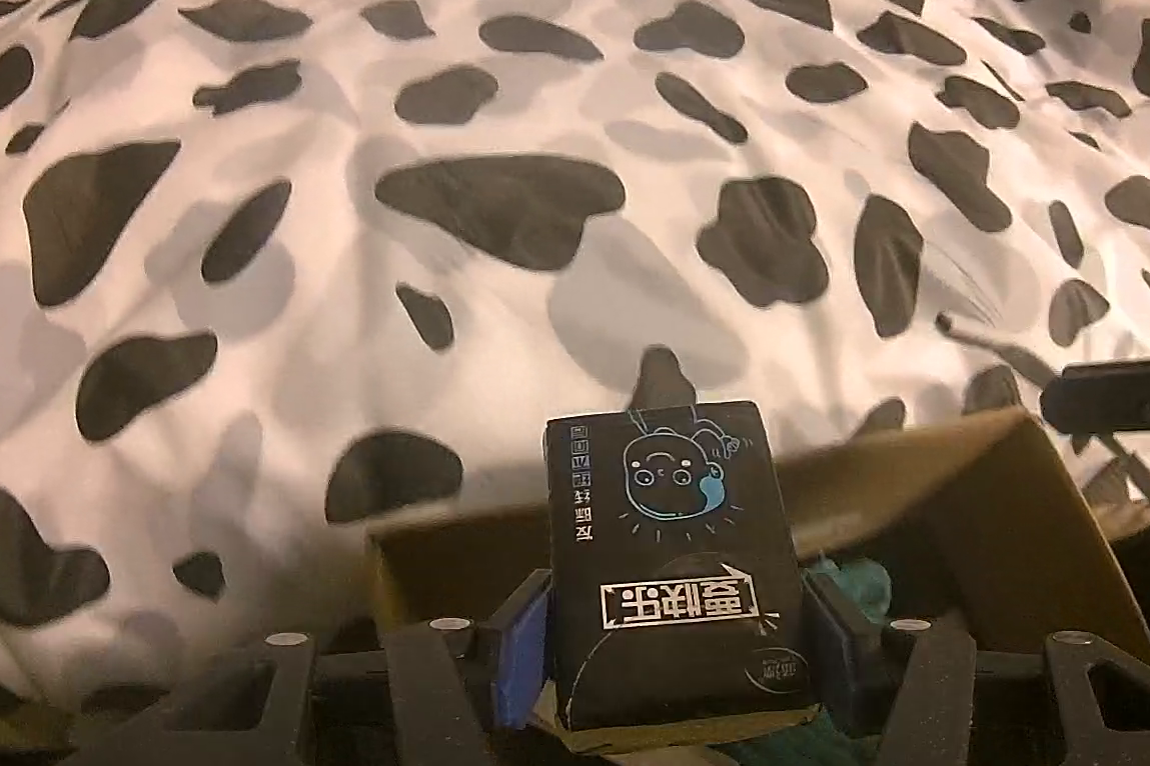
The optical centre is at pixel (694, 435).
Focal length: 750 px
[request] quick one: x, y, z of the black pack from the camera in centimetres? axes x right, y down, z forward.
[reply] -0.1, 2.7, 13.6
